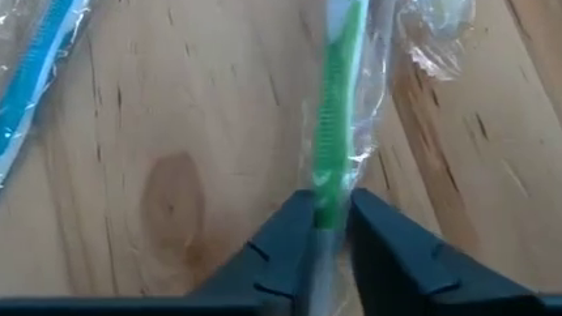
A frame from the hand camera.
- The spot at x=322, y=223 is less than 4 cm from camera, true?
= no
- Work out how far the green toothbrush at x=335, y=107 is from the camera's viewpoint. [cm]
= 10
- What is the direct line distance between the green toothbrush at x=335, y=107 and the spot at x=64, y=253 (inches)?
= 3
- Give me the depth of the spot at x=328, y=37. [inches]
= 4
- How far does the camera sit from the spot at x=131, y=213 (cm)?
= 11
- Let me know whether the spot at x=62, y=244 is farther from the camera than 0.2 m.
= no
